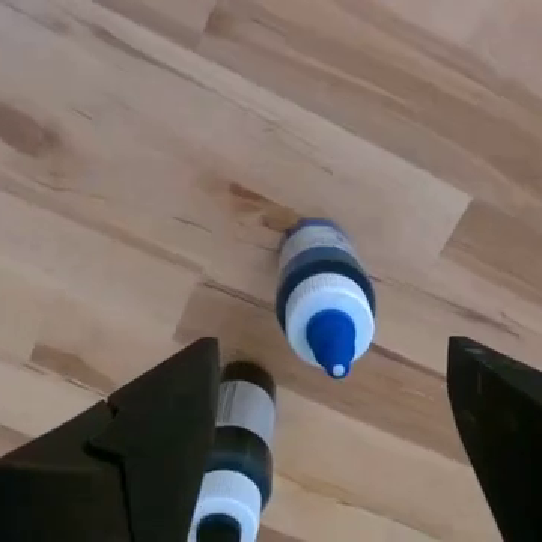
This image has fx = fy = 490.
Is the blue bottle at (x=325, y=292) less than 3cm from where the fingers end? nope
